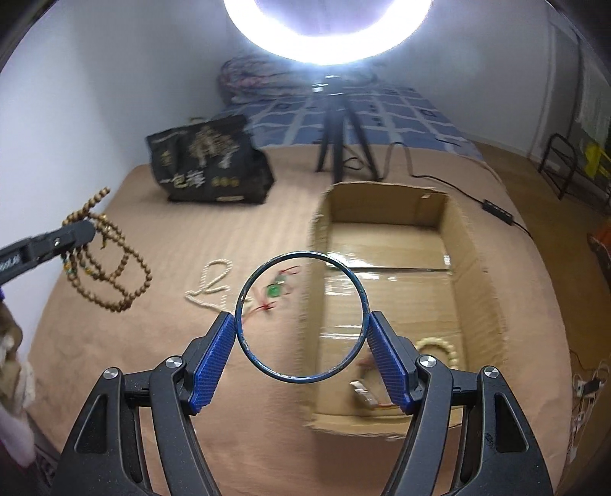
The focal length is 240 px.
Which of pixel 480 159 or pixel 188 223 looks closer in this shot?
pixel 188 223

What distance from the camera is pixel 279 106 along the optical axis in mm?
801

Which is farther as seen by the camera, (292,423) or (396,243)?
(396,243)

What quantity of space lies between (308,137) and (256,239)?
0.38 meters

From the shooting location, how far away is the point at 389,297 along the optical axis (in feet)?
0.78

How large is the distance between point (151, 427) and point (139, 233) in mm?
340

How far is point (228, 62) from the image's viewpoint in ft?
2.46

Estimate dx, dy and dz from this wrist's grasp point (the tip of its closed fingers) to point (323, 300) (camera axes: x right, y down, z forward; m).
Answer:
(0.022, 0.012, 0.108)

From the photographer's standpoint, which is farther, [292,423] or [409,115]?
[409,115]

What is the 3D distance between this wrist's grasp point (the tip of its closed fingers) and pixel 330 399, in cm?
10.8

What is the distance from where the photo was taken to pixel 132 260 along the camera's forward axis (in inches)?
12.85

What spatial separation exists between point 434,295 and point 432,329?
42 millimetres

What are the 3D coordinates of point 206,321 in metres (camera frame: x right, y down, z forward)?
(-0.109, 0.078, 0.247)

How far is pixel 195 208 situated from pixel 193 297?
0.623ft

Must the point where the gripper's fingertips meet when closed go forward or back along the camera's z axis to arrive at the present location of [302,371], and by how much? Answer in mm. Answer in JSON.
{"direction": "forward", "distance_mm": 24}

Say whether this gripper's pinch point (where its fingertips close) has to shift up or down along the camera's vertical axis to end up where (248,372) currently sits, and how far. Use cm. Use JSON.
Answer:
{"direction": "down", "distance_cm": 8.1}

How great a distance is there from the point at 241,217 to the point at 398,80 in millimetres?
1427

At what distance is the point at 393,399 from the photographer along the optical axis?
2.79 inches

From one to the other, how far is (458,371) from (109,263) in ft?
1.61

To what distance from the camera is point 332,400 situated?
0.18 metres

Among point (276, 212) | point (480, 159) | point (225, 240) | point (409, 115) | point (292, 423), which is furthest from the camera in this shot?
point (409, 115)

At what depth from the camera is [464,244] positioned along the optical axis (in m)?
0.22

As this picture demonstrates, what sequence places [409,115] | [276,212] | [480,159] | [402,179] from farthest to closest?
[409,115], [480,159], [402,179], [276,212]

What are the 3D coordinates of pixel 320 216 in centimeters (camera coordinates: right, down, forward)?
(2.2, -4.1, 25.5)

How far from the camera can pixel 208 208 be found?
0.39 metres

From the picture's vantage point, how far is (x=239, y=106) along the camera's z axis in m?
0.92

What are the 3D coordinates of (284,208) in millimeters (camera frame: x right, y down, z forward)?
(-25, -69, 360)
